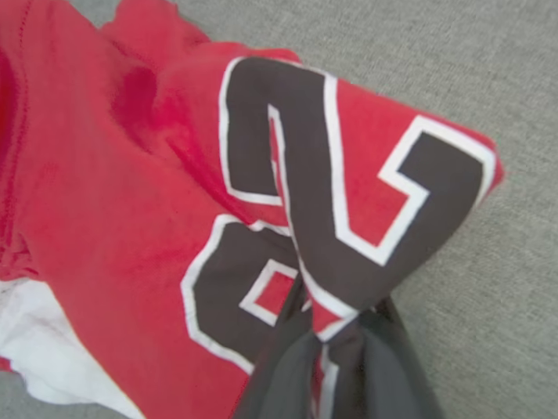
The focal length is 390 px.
From the camera, how far is point 473,365? Roughly is fine. Tell me briefly. -> The distance from the camera to point 473,365 is 120mm.
From the camera, how far is point 311,120? Roughly is fine. Tell me briefly. -> The distance from the camera to point 311,120 is 86mm.
From the camera, how far is point 5,96? Roughly is fine. Tell me briefly. -> The distance from the camera to point 5,96 is 172mm.
From the camera, how far is point 1,128? Roughly is fine. Tell me briefly. -> The distance from the camera to point 1,128 is 175mm.
From the camera, how far is point 539,354? Roughly is fine. Tell me briefly. -> The distance from the camera to point 539,354 is 113mm.
From the camera, how far is point 459,59? Roughly is fine. Tell me briefly. -> The distance from the camera to point 459,59 is 148mm.
How much distance separates the camera from point 385,363? Roughly is fine. Tell me briefly. -> The distance from the camera to point 385,363 is 66mm.
